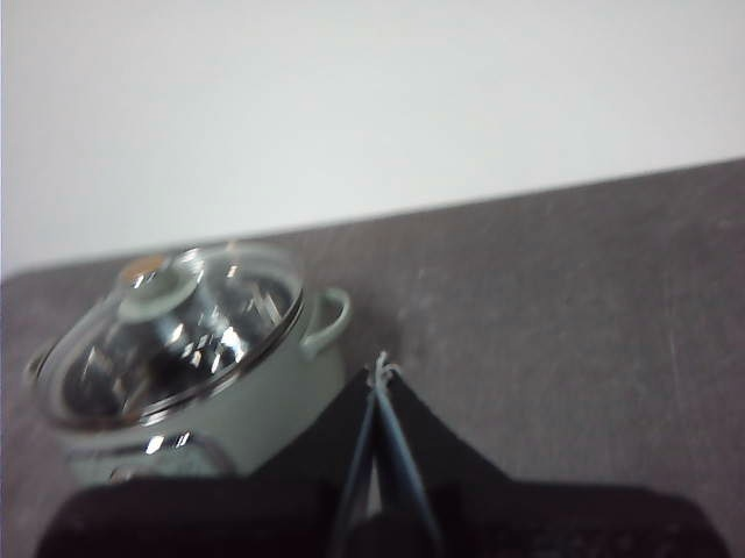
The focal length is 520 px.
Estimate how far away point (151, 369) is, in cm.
51.1
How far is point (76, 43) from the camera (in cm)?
75.3
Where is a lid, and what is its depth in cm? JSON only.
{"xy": [194, 314], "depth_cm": 50.5}
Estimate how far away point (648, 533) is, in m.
0.054
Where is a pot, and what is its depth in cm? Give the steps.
Position in the image: (205, 363)
Edge pixels: (27, 372), (338, 352)
Span in pixels = √((338 − 27)² + (372 − 352)²) = 312 px
Actual span ≈ 28.0 cm
Depth = focal length × actual span / span in pixels = 520 × 28.0 / 312 = 46.7 cm
